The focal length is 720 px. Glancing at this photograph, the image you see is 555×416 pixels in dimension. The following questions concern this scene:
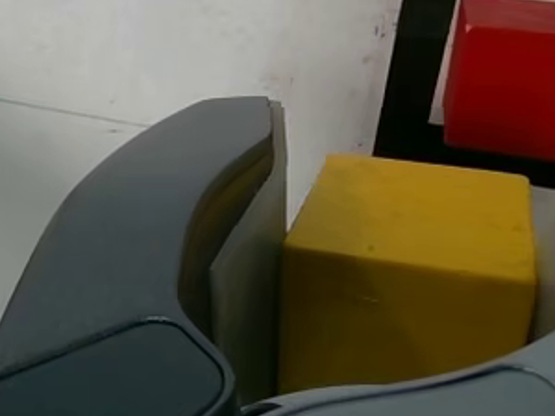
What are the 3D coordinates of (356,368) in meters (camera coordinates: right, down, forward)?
(0.013, 0.027, 0.122)

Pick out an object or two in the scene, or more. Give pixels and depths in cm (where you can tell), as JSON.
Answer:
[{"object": "yellow cube", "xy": [409, 276]}, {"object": "red cube", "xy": [524, 76], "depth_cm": 21.6}]

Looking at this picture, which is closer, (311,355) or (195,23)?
(311,355)

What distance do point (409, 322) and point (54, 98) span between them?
0.705 ft

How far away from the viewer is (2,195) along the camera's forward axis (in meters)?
0.316

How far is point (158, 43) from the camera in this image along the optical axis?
27.1 cm

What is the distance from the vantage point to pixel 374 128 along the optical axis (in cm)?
27.5

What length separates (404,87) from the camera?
0.871 feet

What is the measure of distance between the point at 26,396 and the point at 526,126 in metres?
0.190

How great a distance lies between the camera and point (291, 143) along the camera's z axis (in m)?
0.283

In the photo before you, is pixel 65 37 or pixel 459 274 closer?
pixel 459 274

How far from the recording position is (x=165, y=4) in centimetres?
26.3

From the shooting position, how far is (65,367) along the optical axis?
0.073 meters

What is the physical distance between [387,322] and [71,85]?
0.207m

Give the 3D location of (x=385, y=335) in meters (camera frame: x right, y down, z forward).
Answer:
(0.017, 0.021, 0.118)

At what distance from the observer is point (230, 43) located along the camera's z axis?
267 mm

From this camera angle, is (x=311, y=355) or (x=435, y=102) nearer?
(x=311, y=355)

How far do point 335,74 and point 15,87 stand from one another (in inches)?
5.09
